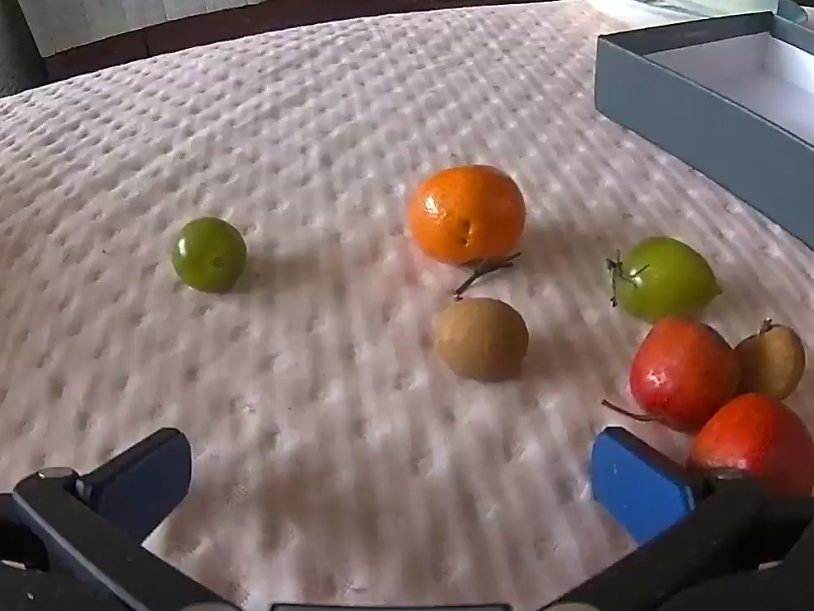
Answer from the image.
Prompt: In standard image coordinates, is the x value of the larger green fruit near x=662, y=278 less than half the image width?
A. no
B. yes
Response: A

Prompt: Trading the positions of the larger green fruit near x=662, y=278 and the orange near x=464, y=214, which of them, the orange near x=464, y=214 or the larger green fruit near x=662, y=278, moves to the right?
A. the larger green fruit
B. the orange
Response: B

